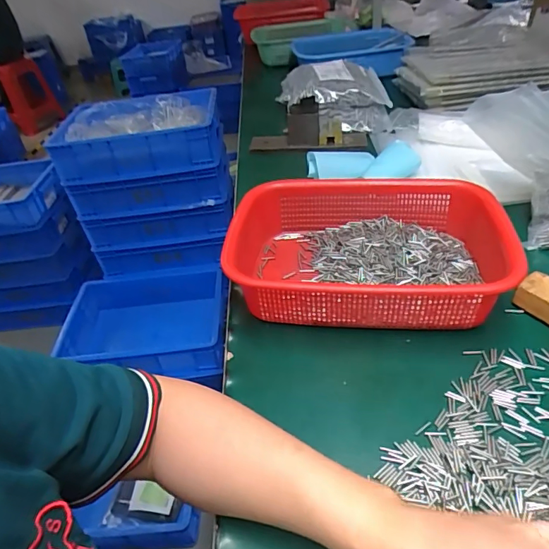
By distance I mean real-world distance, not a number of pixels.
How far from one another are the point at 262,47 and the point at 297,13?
0.37 meters

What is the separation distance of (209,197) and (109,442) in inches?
36.13

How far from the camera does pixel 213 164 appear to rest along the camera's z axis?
43.35 inches

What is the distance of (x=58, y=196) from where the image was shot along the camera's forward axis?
1501 mm

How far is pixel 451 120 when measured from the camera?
71.4cm

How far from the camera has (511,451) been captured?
338 millimetres

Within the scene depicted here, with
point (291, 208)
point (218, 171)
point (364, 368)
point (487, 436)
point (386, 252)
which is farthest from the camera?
point (218, 171)

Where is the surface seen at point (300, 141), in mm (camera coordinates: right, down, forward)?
(47, -241, 800)

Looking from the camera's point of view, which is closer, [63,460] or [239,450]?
[63,460]

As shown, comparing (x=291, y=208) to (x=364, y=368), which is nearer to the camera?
(x=364, y=368)

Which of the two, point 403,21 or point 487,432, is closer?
point 487,432

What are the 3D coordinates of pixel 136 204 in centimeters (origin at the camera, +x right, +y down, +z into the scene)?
(-35.7, -18.2, 114.1)

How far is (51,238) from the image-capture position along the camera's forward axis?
138.8cm

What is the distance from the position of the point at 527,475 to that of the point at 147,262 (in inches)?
43.35

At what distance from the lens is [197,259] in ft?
4.12

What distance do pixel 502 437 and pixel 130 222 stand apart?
1045mm

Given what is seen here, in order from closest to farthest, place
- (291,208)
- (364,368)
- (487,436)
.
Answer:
(487,436), (364,368), (291,208)

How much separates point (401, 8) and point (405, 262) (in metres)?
1.40

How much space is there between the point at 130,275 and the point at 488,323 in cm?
105.2

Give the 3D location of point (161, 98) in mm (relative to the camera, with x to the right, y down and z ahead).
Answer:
(-303, -471, 1180)

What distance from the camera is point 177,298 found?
130.9 centimetres

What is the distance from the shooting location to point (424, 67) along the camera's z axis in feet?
3.08

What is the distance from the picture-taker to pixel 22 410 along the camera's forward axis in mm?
243
